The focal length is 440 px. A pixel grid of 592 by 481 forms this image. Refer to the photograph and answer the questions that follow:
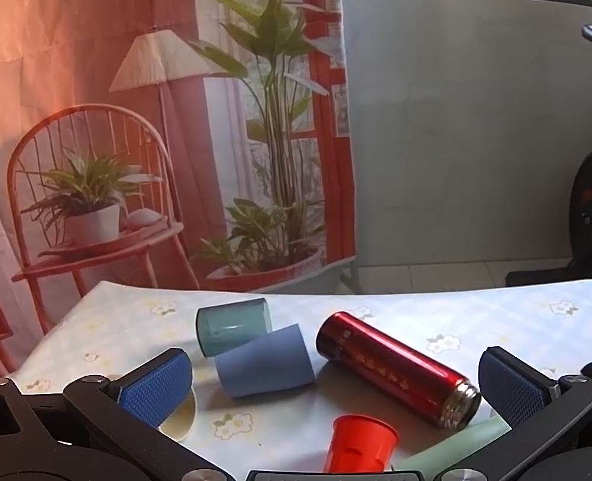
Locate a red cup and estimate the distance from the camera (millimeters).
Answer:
(360, 444), 360 millimeters

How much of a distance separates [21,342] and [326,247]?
919 millimetres

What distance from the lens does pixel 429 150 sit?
146.2 cm

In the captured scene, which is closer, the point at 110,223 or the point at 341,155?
the point at 110,223

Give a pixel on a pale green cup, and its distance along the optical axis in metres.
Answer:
(459, 446), 0.327 metres

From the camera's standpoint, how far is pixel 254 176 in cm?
114.7

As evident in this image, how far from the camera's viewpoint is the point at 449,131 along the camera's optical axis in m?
1.418

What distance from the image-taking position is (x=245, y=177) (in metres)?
1.139

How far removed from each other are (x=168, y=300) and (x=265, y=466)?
0.378 metres

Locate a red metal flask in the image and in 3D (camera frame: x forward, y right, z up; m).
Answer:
(397,375), at (0.437, 0.103, -0.140)

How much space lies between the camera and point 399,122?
142.9 centimetres

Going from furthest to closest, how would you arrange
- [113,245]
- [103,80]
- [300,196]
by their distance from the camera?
[300,196] > [113,245] > [103,80]

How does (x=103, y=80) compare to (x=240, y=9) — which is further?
(x=240, y=9)

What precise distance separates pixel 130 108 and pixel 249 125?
0.990ft

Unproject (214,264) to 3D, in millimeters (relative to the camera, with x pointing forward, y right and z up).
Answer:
(1194, -222, -63)

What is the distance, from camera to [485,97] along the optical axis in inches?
52.92

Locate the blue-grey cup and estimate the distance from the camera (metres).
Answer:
(264, 370), 0.470 metres

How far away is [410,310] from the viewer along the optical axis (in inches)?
24.45

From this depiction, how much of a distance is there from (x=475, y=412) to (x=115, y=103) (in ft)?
3.027

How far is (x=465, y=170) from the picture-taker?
1474 mm

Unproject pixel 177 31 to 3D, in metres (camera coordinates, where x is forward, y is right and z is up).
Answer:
(0.909, -0.280, 0.473)
